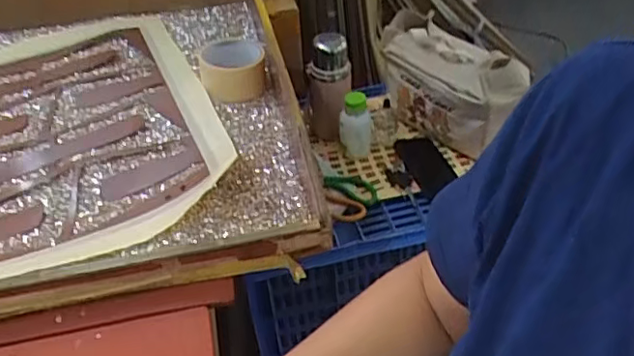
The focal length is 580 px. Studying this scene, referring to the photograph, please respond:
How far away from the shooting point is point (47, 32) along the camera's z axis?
91.5 centimetres

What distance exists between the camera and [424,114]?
1080 mm

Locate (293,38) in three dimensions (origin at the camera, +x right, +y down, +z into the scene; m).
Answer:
(-0.044, -0.261, 1.082)

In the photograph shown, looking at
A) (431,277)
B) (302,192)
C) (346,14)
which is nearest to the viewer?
(431,277)

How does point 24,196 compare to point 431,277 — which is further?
point 24,196

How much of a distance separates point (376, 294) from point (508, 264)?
0.203 m

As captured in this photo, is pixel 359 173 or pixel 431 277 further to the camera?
pixel 359 173

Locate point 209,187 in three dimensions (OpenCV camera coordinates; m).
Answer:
(-0.113, 0.010, 0.608)

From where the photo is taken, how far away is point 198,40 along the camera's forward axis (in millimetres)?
879

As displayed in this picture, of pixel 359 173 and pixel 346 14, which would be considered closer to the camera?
pixel 359 173

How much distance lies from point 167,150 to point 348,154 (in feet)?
1.467

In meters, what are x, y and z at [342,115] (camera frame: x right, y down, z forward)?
(0.047, -0.113, 1.053)

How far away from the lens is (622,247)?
0.818 feet

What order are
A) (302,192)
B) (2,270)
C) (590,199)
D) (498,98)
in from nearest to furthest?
(590,199) < (2,270) < (302,192) < (498,98)

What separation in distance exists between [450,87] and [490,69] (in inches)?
3.52

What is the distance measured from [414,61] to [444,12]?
703 millimetres

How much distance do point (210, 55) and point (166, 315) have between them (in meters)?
0.372

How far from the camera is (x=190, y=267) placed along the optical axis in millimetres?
552

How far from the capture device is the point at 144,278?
0.547 m

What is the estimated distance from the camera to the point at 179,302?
543 mm

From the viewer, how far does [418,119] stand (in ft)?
3.620

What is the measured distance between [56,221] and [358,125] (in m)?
0.568

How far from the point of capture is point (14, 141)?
0.727 metres
